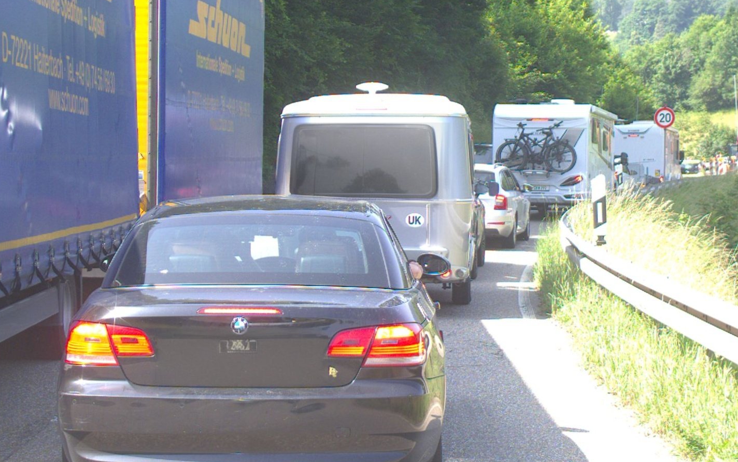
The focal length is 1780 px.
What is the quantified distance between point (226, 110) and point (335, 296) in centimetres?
1334

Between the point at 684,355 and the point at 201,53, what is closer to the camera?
the point at 684,355

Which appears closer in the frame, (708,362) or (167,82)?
(708,362)

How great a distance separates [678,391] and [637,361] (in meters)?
1.63

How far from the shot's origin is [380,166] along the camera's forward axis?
1735 cm

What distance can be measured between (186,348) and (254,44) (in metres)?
16.1

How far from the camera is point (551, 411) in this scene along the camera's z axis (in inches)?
438

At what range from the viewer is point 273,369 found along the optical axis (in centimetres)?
743

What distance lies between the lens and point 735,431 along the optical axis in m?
8.96

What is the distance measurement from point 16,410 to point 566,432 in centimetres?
343

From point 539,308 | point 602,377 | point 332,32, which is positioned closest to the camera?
point 602,377

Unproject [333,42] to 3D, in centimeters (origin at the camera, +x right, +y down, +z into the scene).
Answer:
(-89, -474, 4498)

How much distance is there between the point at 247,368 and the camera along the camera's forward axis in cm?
736

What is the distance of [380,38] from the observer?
52.0 metres

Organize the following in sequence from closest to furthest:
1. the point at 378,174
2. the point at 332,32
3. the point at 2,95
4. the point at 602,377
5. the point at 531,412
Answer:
the point at 2,95 < the point at 531,412 < the point at 602,377 < the point at 378,174 < the point at 332,32

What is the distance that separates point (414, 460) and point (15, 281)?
4.18 m

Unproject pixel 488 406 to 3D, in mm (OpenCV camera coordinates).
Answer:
(765, 1108, 11367)

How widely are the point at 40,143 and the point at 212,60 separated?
8316 millimetres

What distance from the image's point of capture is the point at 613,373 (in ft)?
42.1

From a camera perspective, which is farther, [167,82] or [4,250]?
[167,82]

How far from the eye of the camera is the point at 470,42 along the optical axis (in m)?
68.0

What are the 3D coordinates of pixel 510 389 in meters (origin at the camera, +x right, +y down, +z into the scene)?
(0.97, 1.08, 12.25)

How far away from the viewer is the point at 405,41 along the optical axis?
184 feet
